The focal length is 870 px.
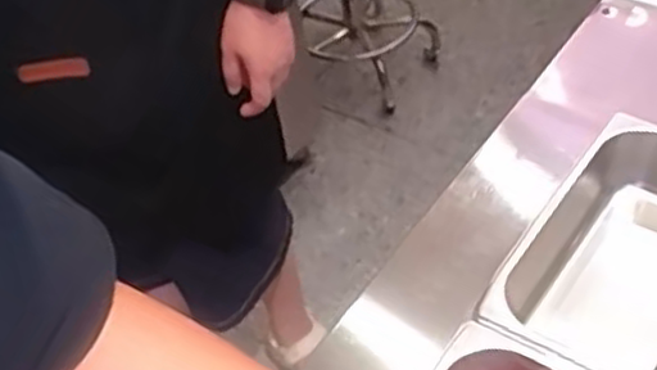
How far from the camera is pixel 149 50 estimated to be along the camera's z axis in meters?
0.915

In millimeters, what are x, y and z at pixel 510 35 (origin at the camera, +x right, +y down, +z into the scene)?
(407, -330, 1938)

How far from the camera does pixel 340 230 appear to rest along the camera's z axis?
1722 mm

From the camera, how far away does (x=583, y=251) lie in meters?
0.761

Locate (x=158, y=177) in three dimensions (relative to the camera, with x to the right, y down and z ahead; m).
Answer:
(-0.186, -0.006, 0.996)

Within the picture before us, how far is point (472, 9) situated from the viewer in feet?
6.784

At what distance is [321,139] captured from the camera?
193.7cm

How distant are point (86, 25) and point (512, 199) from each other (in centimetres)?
43.8

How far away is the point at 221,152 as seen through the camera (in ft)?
3.355

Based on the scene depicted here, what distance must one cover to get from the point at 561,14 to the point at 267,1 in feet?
3.713

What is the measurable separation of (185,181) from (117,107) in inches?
4.69

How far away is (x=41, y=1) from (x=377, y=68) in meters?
1.118

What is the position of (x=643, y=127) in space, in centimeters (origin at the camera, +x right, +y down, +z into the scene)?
(26.8, -4.9, 72.3)

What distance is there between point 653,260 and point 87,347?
50.3 centimetres

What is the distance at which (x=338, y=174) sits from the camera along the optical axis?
186.8cm

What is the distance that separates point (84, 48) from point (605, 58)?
19.76 inches

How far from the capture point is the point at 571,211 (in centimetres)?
79.7

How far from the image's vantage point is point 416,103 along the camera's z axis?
1.873 meters
